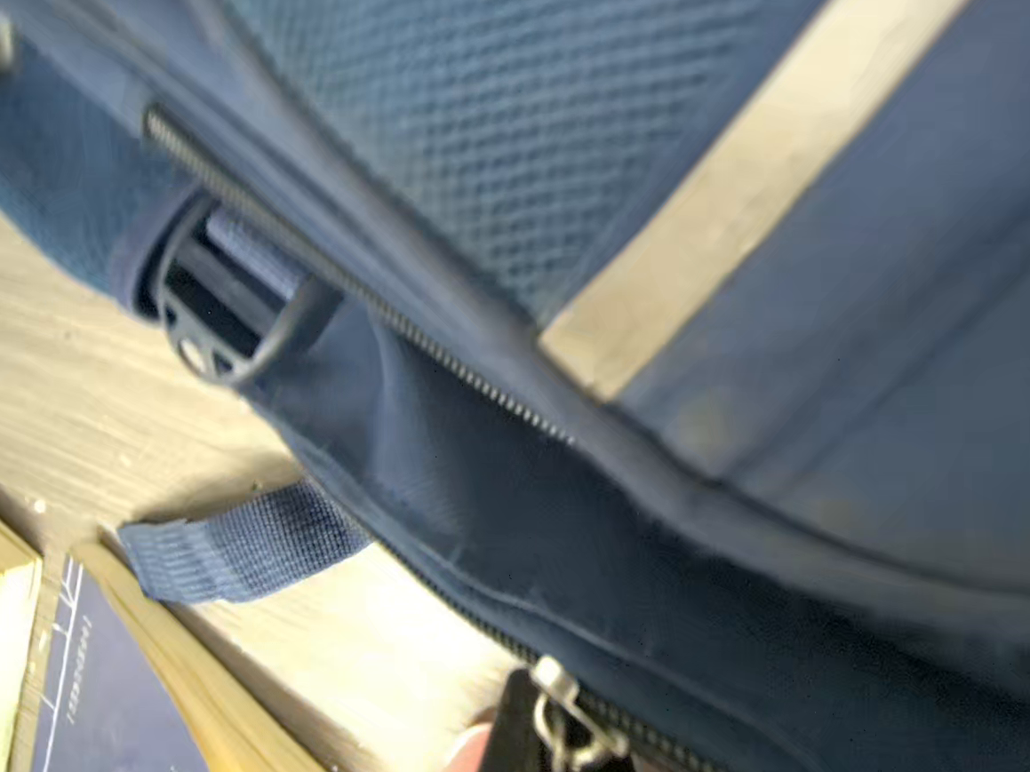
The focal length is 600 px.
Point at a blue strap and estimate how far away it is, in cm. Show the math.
Position in the image: (235, 556)
Edges: (236, 507), (258, 597)
Apparent span = √((258 − 236)² + (597 − 507)²) = 93 px
Real span ≈ 2.6 cm
Distance from the camera = focal length × real span / apparent span = 600 × 2.6 / 93 = 16.8 cm
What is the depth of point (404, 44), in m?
0.068
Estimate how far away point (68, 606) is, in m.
0.214
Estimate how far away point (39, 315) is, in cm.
21.6
